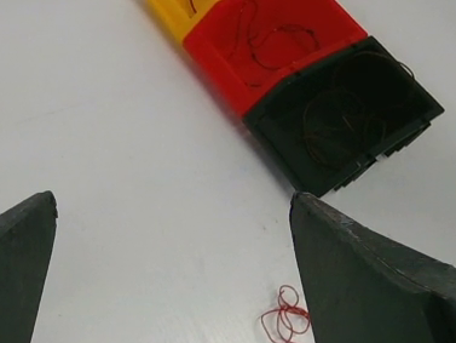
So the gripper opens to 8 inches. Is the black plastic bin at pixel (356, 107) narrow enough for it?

Yes

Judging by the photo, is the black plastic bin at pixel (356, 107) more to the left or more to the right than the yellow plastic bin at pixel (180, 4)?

right

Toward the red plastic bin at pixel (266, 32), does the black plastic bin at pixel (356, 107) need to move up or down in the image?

up

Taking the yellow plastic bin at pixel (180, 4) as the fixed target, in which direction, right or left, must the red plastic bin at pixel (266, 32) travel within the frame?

left

